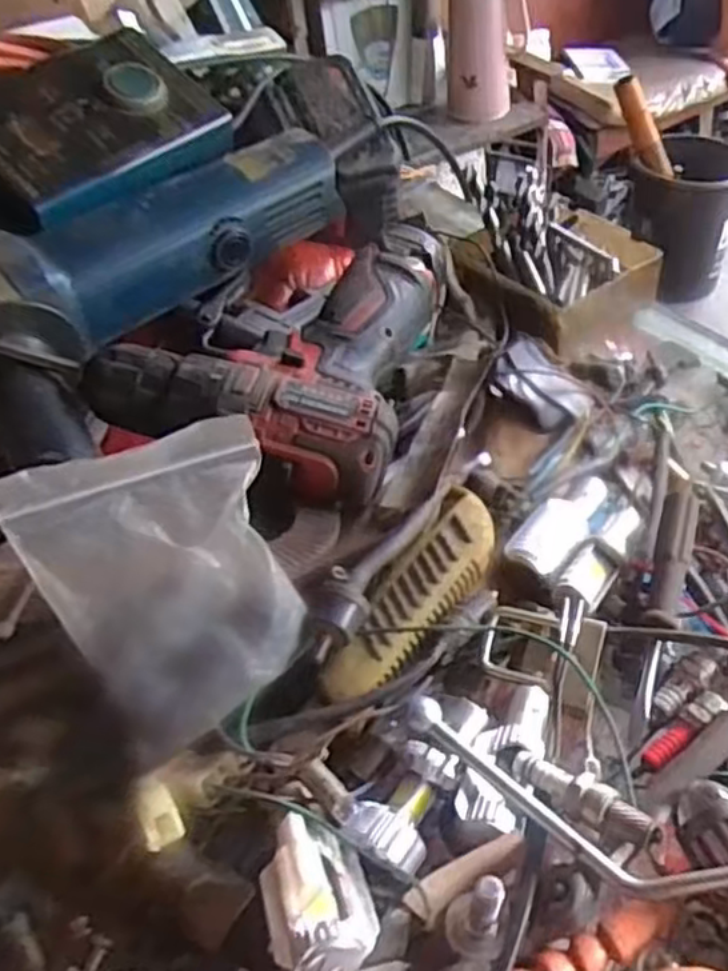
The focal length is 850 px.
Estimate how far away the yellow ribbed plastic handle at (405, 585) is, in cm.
38.5
